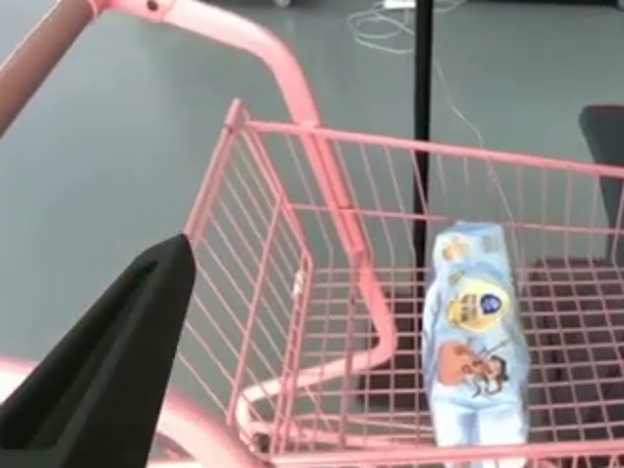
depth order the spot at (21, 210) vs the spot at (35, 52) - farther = The spot at (21, 210)
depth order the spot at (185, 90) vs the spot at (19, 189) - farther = The spot at (185, 90)
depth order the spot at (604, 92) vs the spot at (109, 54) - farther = The spot at (109, 54)
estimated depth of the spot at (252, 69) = 215 centimeters
